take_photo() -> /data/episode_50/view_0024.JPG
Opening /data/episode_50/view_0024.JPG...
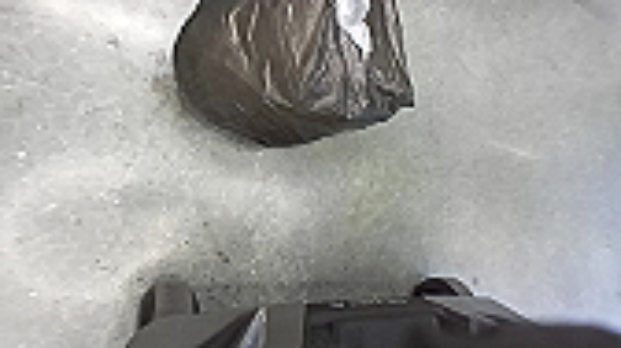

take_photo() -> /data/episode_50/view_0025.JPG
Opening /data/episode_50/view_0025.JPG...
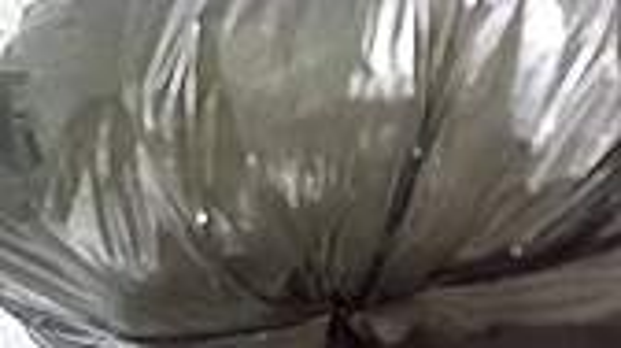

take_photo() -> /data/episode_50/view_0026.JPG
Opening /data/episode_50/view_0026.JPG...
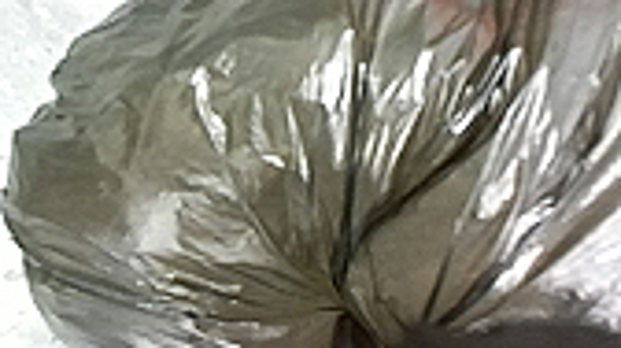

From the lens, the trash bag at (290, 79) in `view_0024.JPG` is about 0.4 metres away.
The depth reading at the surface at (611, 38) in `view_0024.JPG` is 1.4 metres.
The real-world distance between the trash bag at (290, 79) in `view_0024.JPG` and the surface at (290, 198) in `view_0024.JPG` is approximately 0.3 metres.
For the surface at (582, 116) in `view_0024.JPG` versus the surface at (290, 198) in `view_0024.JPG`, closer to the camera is the surface at (290, 198) in `view_0024.JPG`.
